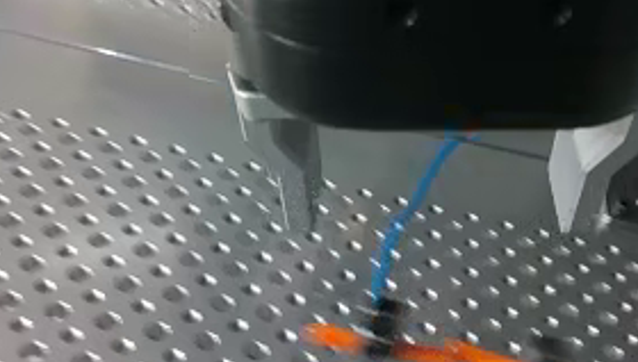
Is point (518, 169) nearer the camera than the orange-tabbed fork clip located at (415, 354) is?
no
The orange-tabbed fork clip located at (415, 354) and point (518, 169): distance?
about 155 millimeters
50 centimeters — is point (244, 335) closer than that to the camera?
yes
